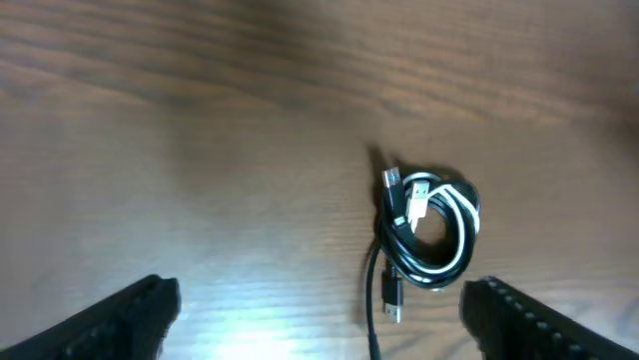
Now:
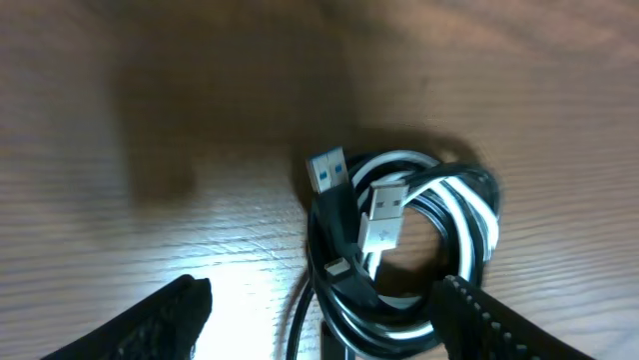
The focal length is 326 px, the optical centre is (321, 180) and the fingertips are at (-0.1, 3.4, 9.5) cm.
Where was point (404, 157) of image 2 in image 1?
[425, 175]
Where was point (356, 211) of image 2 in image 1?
[402, 199]
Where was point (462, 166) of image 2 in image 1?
[455, 180]
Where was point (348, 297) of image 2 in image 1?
[403, 241]
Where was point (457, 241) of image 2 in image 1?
[456, 223]
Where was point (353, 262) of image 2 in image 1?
[406, 220]
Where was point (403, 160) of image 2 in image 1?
[425, 177]
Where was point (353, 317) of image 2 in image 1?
[405, 252]
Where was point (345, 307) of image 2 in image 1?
[401, 245]
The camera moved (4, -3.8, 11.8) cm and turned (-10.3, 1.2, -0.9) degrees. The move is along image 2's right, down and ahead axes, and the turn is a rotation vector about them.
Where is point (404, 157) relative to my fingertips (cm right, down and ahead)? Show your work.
Same point in image 1: (425, 175)
Lens distortion: small
Without the rotation = (425, 175) rotated by (10.3, -1.2, 0.9) degrees = (420, 117)
Shift in y = 117 − 157 = -40 px
Pixels from centre = 117 − 180 = -63 px
Depth = (focal length × move down − pixels from centre × move ahead) ÷ shift = (326 × (-3.8) − (-63) × 11.8) ÷ (-40) = (-1238.8 − (-743.4)) ÷ (-40) = -495.4 ÷ (-40) = 12.4 cm
Right of the camera = (x − centre x) × depth ÷ focal length = (404 − 321) × 12.4 ÷ 326 = 3.2 cm
Down from the camera = (y − centre y) × depth ÷ focal length = (157 − 180) × 12.4 ÷ 326 = -0.9 cm
Offset = (right, down, depth) − fingertips = (3.2, -0.9, 12.4) − (-0.1, 3.4, 9.5) = (3.3, -4.3, 2.9) cm
Between the fingers? no
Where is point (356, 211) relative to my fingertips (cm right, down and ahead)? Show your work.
Same point in image 1: (402, 199)
Lens distortion: small
Without the rotation = (402, 199) rotated by (10.3, -1.2, 0.9) degrees = (395, 141)
Shift in y = 141 − 211 = -70 px
Pixels from centre = 141 − 180 = -39 px
Depth = (focal length × move down − pixels from centre × move ahead) ÷ shift = (326 × (-3.8) − (-39) × 11.8) ÷ (-70) = (-1238.8 − (-460.2)) ÷ (-70) = -778.6 ÷ (-70) = 11.1 cm
Right of the camera = (x − centre x) × depth ÷ focal length = (356 − 321) × 11.1 ÷ 326 = 1.2 cm
Down from the camera = (y − centre y) × depth ÷ focal length = (211 − 180) × 11.1 ÷ 326 = 1.1 cm
Offset = (right, down, depth) − fingertips = (1.2, 1.1, 11.1) − (-0.1, 3.4, 9.5) = (1.3, -2.3, 1.6) cm
Between the fingers? no
